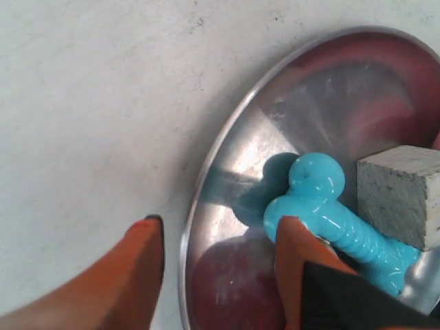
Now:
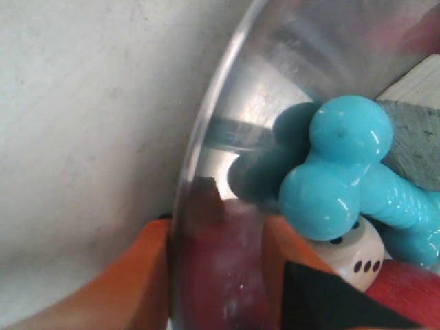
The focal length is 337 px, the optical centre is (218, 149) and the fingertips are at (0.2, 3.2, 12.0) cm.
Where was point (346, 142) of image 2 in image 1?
[310, 181]
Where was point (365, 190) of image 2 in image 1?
[323, 219]
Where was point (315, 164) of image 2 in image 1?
[289, 195]
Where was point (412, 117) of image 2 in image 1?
[380, 175]
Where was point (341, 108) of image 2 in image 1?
[311, 159]
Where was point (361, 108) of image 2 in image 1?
[325, 161]
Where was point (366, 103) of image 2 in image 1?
[328, 158]
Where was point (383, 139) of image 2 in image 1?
[337, 183]
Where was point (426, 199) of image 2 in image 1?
[385, 242]
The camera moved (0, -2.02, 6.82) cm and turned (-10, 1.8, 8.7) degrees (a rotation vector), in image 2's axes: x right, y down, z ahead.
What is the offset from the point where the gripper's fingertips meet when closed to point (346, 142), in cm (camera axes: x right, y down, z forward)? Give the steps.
Match in image 1: (310, 181)
Lens distortion: small
Corrected for the turn = (310, 181) rotated by (10, -1.8, -8.7) degrees = (298, 109)
Disparity in x = 298 - 346 = -48 px
Pixels from centre = 298 - 218 = 80 px
Depth = (focal length · move right - pixels from centre · move ahead) / disparity = (337 · 0 - 80 · 6.82) / (-48) = (0 - 545.6) / (-48) = -545.6 / (-48) = 11.4 cm
Right of the camera = (x - centre x) · depth / focal length = (346 - 218) · 11.4 / 337 = 4.3 cm
Down from the camera = (y - centre y) · depth / focal length = (142 - 149) · 11.4 / 337 = -0.2 cm
From the fingertips = (right, down, depth) - fingertips = (4.3, -0.2, 11.4) - (0.2, 3.2, 12.0) = (4.1, -3.4, -0.6) cm
Between the fingers? no
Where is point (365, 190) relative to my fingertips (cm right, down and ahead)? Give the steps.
Match in image 1: (323, 219)
Lens distortion: small
Corrected for the turn = (323, 219) rotated by (10, -1.8, -8.7) degrees = (315, 144)
Disparity in x = 315 - 365 = -50 px
Pixels from centre = 315 - 218 = 97 px
Depth = (focal length · move right - pixels from centre · move ahead) / disparity = (337 · 0 - 97 · 6.82) / (-50) = (0 - 661.54) / (-50) = -661.54 / (-50) = 13.2 cm
Right of the camera = (x - centre x) · depth / focal length = (365 - 218) · 13.2 / 337 = 5.8 cm
Down from the camera = (y - centre y) · depth / focal length = (190 - 149) · 13.2 / 337 = 1.6 cm
From the fingertips = (right, down, depth) - fingertips = (5.8, 1.6, 13.2) - (0.2, 3.2, 12.0) = (5.6, -1.6, 1.2) cm
Between the fingers? no
